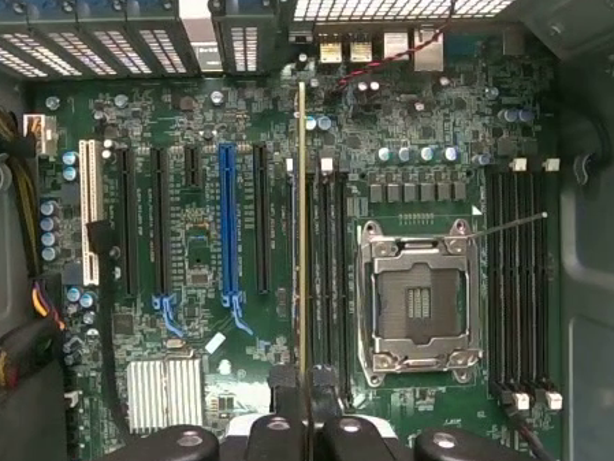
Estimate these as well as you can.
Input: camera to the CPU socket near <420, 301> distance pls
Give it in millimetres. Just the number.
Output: 347
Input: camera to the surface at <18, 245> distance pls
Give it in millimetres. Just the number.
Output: 308
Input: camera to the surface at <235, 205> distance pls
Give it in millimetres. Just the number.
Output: 330
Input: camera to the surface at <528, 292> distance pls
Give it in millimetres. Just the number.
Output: 353
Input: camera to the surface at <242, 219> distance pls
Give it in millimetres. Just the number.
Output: 334
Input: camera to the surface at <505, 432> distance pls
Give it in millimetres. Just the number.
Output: 361
